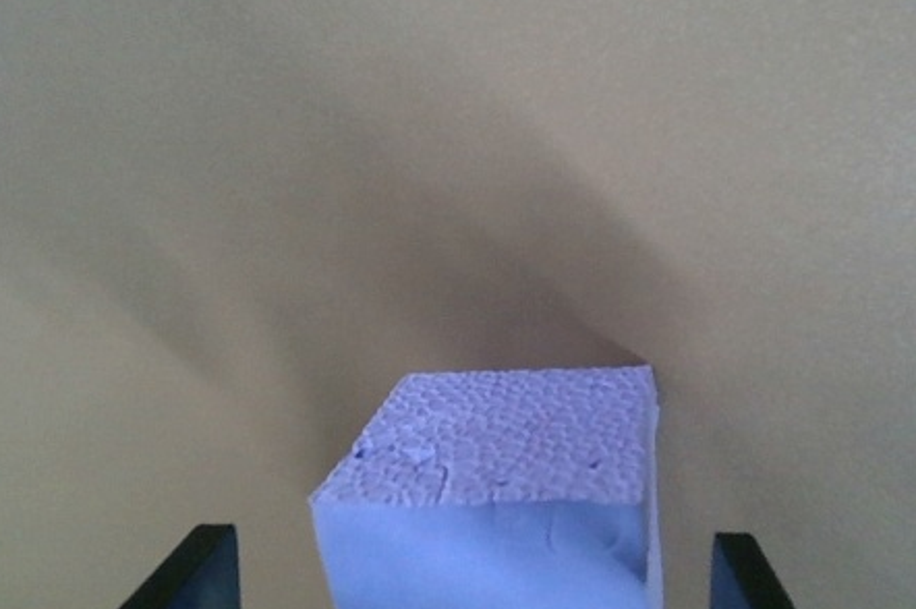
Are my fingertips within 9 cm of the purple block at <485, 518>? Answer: Yes.
